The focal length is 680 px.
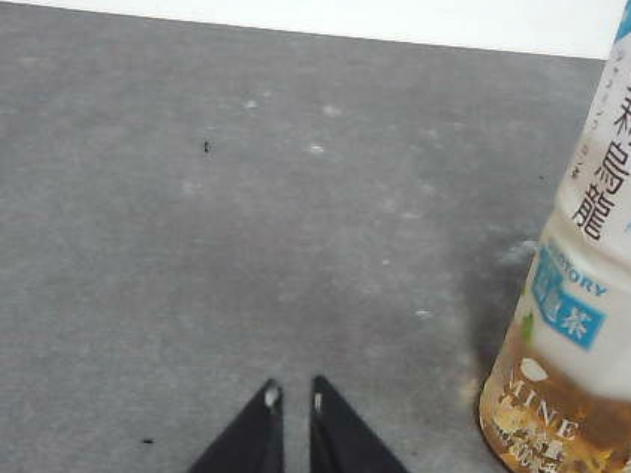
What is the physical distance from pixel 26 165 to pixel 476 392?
0.293 meters

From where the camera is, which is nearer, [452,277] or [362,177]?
[452,277]

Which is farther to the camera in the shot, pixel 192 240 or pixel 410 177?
pixel 410 177

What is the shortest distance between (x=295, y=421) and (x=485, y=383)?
8.0 centimetres

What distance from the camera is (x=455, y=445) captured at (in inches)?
10.67

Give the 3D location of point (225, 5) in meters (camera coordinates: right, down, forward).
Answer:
(-0.091, -0.232, 0.680)

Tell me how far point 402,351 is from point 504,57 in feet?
1.594

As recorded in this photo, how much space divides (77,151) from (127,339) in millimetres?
181

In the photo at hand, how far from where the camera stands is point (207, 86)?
1.807ft

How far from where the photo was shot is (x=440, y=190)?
447 millimetres

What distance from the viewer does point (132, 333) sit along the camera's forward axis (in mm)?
302

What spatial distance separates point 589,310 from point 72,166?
1.036ft

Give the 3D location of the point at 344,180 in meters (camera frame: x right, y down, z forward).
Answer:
(0.019, -0.037, 0.444)

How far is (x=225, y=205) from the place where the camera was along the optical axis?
0.400 metres

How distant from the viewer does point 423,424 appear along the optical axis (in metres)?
0.278

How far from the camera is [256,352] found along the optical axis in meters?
0.301

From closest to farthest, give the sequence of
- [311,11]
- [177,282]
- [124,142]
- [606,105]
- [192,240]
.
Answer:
[606,105] → [177,282] → [192,240] → [124,142] → [311,11]

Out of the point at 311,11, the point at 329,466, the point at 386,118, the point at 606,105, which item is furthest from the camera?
the point at 311,11

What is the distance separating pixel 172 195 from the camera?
40.3 cm

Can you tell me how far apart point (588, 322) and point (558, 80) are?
1.654 ft

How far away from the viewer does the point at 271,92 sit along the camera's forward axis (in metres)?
0.555

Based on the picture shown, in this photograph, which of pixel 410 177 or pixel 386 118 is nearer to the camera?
pixel 410 177

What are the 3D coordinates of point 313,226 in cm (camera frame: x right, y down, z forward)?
(-0.1, -0.6, 39.3)
